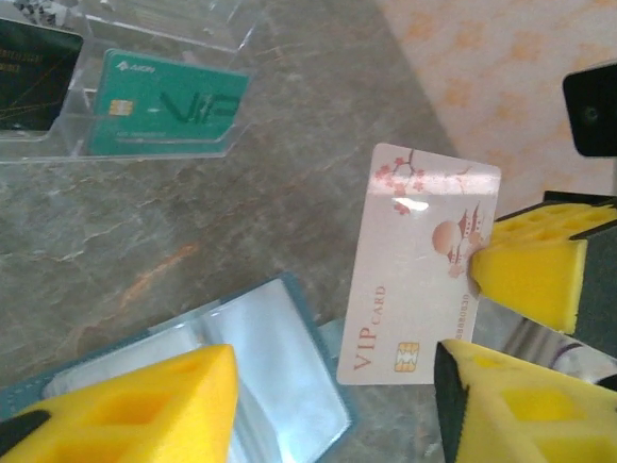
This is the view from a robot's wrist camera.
The gripper stays where it is. In which sideways direction in the picture should the black card at [33, 59] be moved to line up with it? Answer in JSON.

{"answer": "right"}

When the black card at [33, 59] is moved to the pale credit card at [421, 260], does it go right or left in the photo? Answer in JSON.

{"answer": "right"}

answer left or right: which way must the green card at [165, 105] move to be horizontally centred in the image? Answer in JSON.

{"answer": "right"}

As seen in the frame, should the pale credit card at [421, 260] be carried up or down to reach the green card at [165, 105]? Answer in JSON.

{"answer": "up"}

Is the pale credit card at [421, 260] supposed to come closer to the camera or go farther from the camera to get to the green card at [165, 105]? Answer in JSON.

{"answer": "farther"}

Picture-wise, does getting the pale credit card at [421, 260] to the black card at [33, 59] require moving it down or up? Answer in JSON.

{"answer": "up"}

